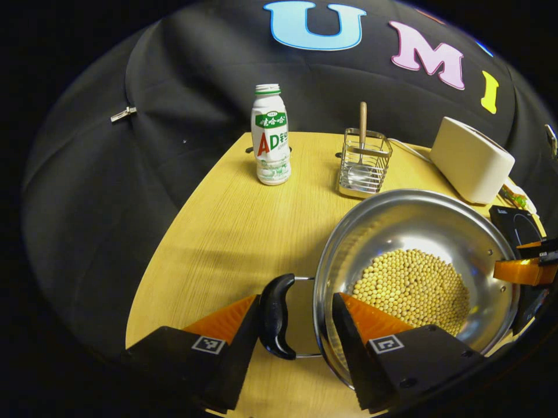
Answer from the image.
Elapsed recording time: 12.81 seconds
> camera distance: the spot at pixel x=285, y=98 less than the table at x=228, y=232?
Nope
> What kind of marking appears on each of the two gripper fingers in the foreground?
A black-and-white square tag
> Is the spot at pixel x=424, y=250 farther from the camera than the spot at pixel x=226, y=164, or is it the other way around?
The spot at pixel x=226, y=164
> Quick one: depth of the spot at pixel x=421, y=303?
0.135 meters
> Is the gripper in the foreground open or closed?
It is open.
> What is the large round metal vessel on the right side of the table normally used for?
It is normally used for cooking food.
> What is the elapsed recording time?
The elapsed recording time is 12.81 seconds.
